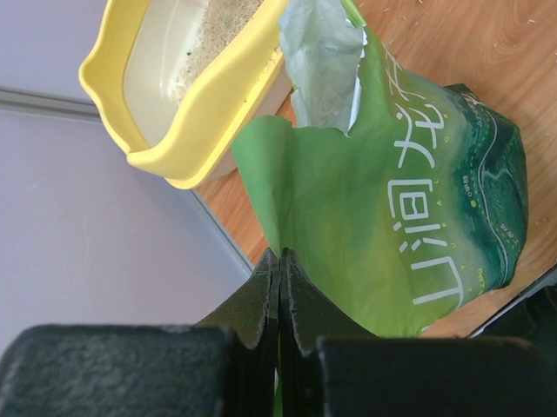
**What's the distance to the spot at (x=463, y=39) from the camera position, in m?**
That's 0.370 m.

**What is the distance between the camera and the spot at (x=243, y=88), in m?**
The spot at (x=243, y=88) sits about 0.431 m away.

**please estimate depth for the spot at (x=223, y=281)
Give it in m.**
Roughly 0.603 m from the viewpoint.

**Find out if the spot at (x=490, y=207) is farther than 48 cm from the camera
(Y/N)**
N

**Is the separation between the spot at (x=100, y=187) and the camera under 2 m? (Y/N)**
Y

